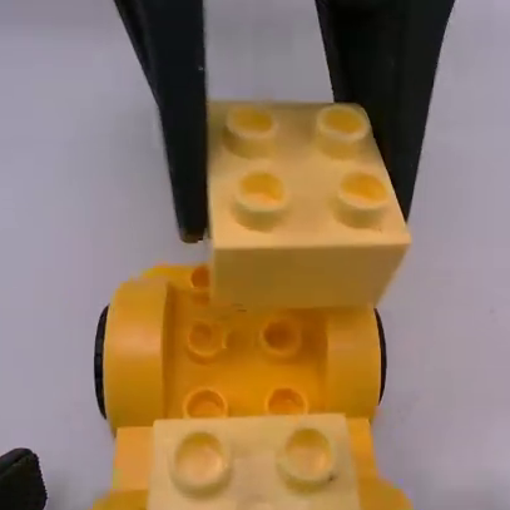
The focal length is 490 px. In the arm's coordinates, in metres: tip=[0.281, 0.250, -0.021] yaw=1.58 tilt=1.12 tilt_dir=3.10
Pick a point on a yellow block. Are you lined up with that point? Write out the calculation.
Yellow block: at (255, 508)
Going straight down, the gripper lands at: (278, 474)
Offset right in the image ≈ -0.005 m
Offset up in the image ≈ -0.012 m
Image right, in the arm's axes = (cos(yaw), sin(yaw)) = (cos(1.58), sin(1.58)) = (-0.009, 1.000)
Image up, in the arm's axes = (-sin(yaw), cos(yaw)) = (-1.000, -0.009)
Move = offset right × image right + offset up × image up = -0.005 × (-0.009, 1.000) + (-0.012) × (-1.000, -0.009) = (0.012, -0.005) m
Goal = tip + move = (0.281, 0.250) + (0.012, -0.005) = (0.293, 0.245) m
Distance to move = √(0.012² + (-0.005)²) = 0.013 m
Lined up (within 0.02 m)? 0.013 < 0.02, so yes
